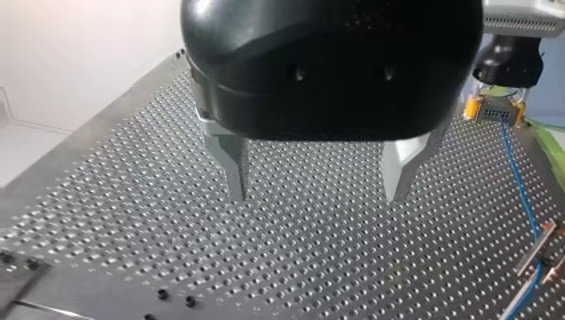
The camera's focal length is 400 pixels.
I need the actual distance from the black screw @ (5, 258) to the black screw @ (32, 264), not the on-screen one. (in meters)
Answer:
0.029
